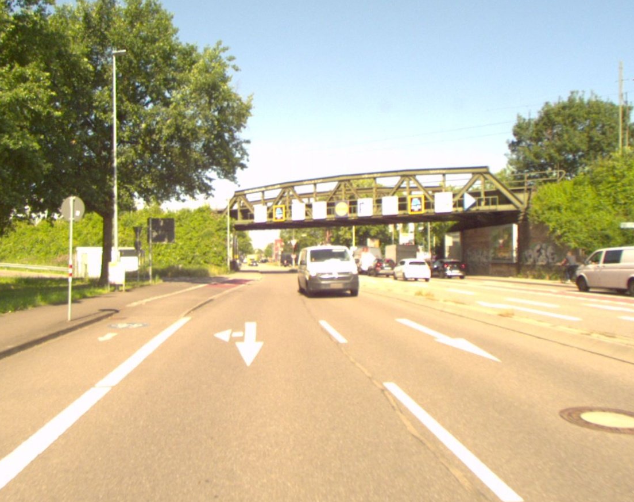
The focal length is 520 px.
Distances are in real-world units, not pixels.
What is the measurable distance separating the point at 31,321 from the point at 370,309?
9.26 meters

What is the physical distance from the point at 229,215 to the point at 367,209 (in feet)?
45.4

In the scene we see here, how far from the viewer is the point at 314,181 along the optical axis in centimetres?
4903

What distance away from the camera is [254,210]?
171ft

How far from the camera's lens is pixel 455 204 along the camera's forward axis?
4313cm

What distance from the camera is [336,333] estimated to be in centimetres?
1113

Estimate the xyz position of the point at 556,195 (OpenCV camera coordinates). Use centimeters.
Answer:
(1578, -374, 3819)

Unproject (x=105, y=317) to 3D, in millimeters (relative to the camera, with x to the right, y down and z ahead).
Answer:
(-5837, 1790, 13550)

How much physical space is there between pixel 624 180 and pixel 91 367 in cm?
3793

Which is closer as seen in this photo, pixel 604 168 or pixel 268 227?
pixel 604 168

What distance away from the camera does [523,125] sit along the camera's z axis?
57.6 metres

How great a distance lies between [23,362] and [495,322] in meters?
9.19

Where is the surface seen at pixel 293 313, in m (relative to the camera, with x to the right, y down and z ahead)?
(-0.79, 1.80, 15.15)

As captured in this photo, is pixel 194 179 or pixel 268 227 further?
pixel 268 227

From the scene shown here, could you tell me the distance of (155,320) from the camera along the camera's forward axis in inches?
545

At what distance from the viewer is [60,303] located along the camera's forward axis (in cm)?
1607

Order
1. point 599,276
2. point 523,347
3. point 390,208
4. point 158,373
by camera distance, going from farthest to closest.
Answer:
1. point 390,208
2. point 599,276
3. point 523,347
4. point 158,373

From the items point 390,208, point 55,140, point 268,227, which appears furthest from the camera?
point 268,227

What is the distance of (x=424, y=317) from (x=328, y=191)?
150ft

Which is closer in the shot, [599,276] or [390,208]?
[599,276]

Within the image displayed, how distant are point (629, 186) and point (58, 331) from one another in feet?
117

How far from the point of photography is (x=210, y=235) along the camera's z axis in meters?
49.1

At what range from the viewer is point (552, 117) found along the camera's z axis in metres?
54.3
